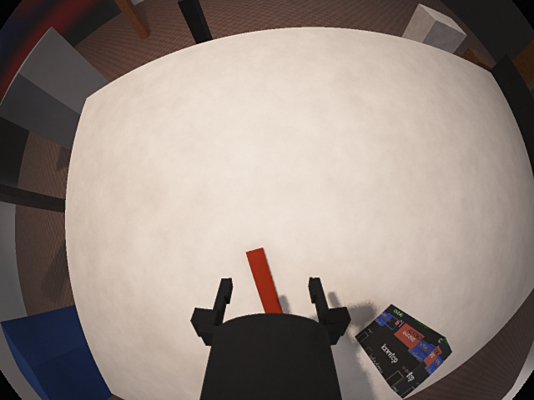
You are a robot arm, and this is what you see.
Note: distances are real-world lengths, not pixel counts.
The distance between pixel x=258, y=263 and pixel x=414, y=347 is 24.2cm.
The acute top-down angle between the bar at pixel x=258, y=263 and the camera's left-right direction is 73 deg.
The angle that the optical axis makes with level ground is 80 deg.
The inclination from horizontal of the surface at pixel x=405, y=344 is 90 deg.
